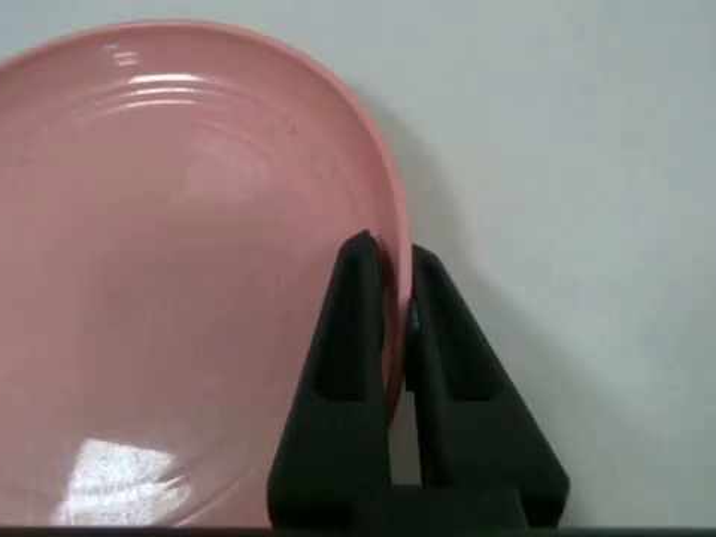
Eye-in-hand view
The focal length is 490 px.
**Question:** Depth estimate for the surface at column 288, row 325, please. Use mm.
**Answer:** about 131 mm

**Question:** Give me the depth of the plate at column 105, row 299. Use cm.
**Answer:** about 14.0 cm

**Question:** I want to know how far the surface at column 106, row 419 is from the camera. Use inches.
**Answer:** about 5.0 in

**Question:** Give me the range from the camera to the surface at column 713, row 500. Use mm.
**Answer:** about 100 mm

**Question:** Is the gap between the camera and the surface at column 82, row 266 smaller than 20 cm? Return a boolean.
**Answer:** true

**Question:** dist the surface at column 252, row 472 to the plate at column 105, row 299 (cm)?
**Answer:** about 6.7 cm

